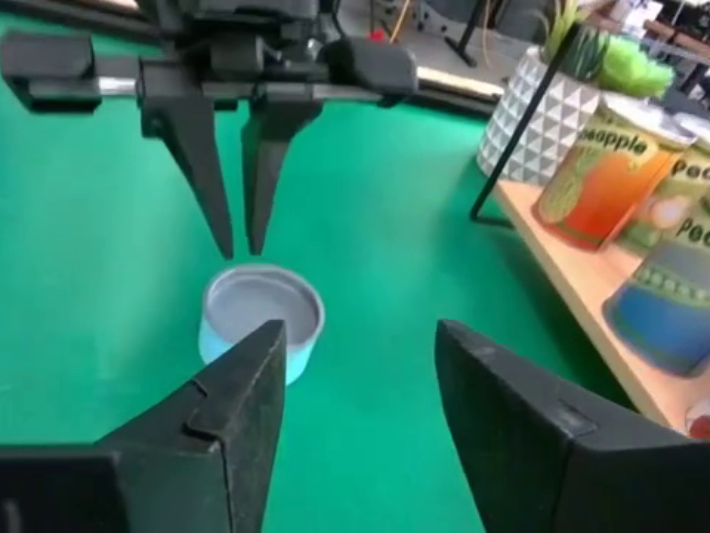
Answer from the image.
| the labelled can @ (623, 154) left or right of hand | right |
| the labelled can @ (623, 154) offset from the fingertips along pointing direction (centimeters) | 23 |
